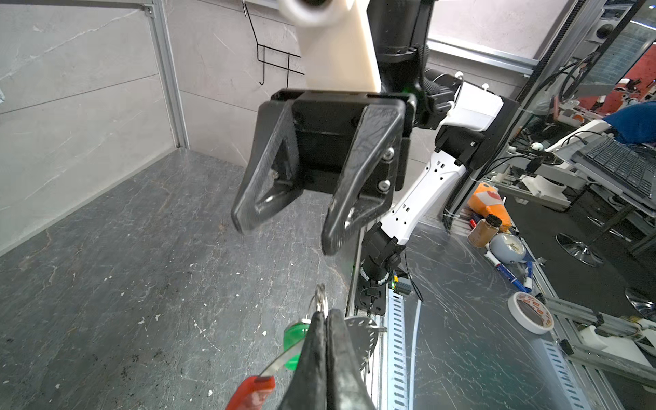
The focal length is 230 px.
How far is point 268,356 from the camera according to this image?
0.424 metres

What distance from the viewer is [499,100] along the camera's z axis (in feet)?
1.275

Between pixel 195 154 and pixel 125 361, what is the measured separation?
2.026ft

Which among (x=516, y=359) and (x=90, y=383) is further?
(x=516, y=359)

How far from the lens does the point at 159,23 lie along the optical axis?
26.19 inches

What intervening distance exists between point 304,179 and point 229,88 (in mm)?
721

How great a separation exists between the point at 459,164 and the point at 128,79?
874 millimetres

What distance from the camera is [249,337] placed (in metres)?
0.440

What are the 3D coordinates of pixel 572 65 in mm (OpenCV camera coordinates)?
(535, -263, 500)

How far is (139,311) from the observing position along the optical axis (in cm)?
43.6

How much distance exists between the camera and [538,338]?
552mm

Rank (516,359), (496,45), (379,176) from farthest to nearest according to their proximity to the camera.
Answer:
1. (496,45)
2. (516,359)
3. (379,176)

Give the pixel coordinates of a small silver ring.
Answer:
[321, 295]

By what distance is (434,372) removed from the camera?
456 millimetres

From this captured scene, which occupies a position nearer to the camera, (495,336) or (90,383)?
(90,383)

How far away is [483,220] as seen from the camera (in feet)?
2.350

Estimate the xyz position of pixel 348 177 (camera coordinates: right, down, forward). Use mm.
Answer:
(10, -8, 109)

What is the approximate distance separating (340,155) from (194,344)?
0.452m
